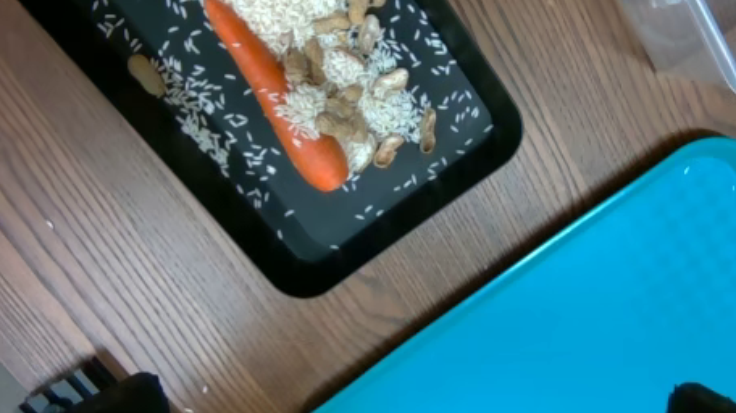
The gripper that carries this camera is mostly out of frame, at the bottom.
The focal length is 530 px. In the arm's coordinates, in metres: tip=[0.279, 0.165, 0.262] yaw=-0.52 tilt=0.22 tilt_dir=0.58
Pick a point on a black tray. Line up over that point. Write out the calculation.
Black tray: pixel (310, 233)
Where the gripper would land: (376, 166)
Offset right in the image ≈ -0.046 m
Offset up in the image ≈ -0.047 m
Image right, in the arm's axes = (cos(yaw), sin(yaw)) = (cos(-0.52), sin(-0.52)) = (0.868, -0.497)
Image up, in the arm's axes = (-sin(yaw), cos(yaw)) = (0.497, 0.868)
Move = offset right * image right + offset up * image up = -0.046 * (0.868, -0.497) + (-0.047) * (0.497, 0.868) = (-0.063, -0.018) m
New position = tip + move = (0.279, 0.165) + (-0.063, -0.018) = (0.216, 0.147) m
Distance to move = sqrt((-0.063)^2 + (-0.018)^2) = 0.066 m
Lined up already (within 0.02 m)? 0.066 >= 0.02, so no
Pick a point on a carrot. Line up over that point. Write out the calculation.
Carrot: pixel (317, 157)
Where the gripper would land: (376, 166)
Offset right in the image ≈ -0.038 m
Offset up in the image ≈ 0.010 m
Image right, in the arm's axes = (cos(yaw), sin(yaw)) = (cos(-0.52), sin(-0.52)) = (0.868, -0.497)
Image up, in the arm's axes = (-sin(yaw), cos(yaw)) = (0.497, 0.868)
Move = offset right * image right + offset up * image up = -0.038 * (0.868, -0.497) + 0.010 * (0.497, 0.868) = (-0.028, 0.028) m
New position = tip + move = (0.279, 0.165) + (-0.028, 0.028) = (0.251, 0.193) m
Distance to move = sqrt((-0.028)^2 + 0.028^2) = 0.040 m
Lined up already (within 0.02 m)? 0.040 >= 0.02, so no
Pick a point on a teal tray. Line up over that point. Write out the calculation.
Teal tray: pixel (677, 294)
Where the gripper would land: (376, 166)
Offset right in the image ≈ 0.228 m
Offset up in the image ≈ -0.100 m
Image right, in the arm's axes = (cos(yaw), sin(yaw)) = (cos(-0.52), sin(-0.52)) = (0.868, -0.497)
Image up, in the arm's axes = (-sin(yaw), cos(yaw)) = (0.497, 0.868)
Move = offset right * image right + offset up * image up = 0.228 * (0.868, -0.497) + (-0.100) * (0.497, 0.868) = (0.148, -0.200) m
New position = tip + move = (0.279, 0.165) + (0.148, -0.200) = (0.427, -0.035) m
Distance to move = sqrt(0.148^2 + (-0.200)^2) = 0.249 m
Lined up already (within 0.02 m)? 0.249 >= 0.02, so no
